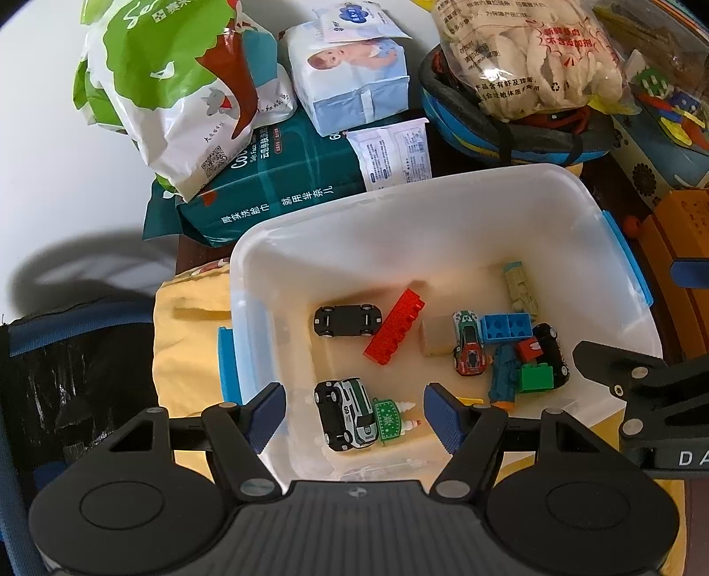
what depth is the spot at pixel (588, 504) at
1: 0.19 m
2: 0.07 m
3: 0.12 m
4: 0.05 m
Answer: 4: 0.05 m
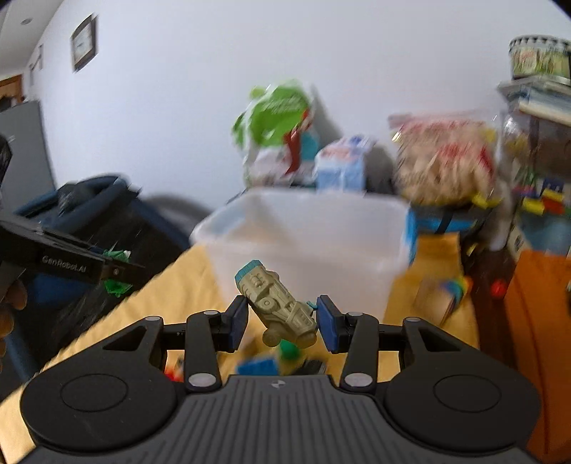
what depth is the spot at pixel (364, 120) at
1: 0.61 m
2: 1.24 m
Answer: 1: 0.61 m
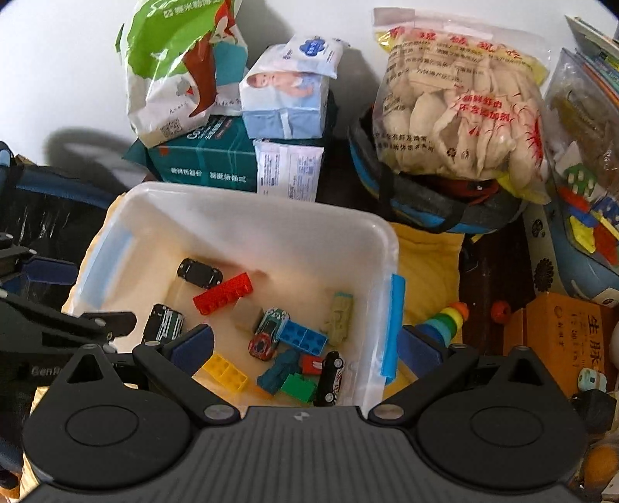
what depth is the spot at pixel (322, 337) at
1: 0.18 m
2: 0.31 m
Answer: 2: 0.31 m
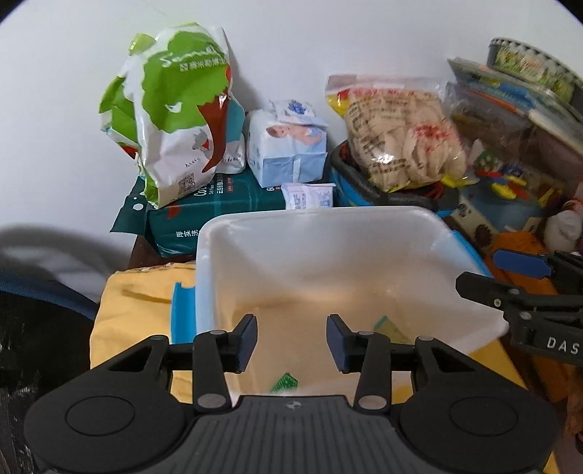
what depth is the spot at pixel (101, 361) at
1: 0.26 m
2: 0.56 m
3: 0.12 m
Answer: 1: 0.26 m
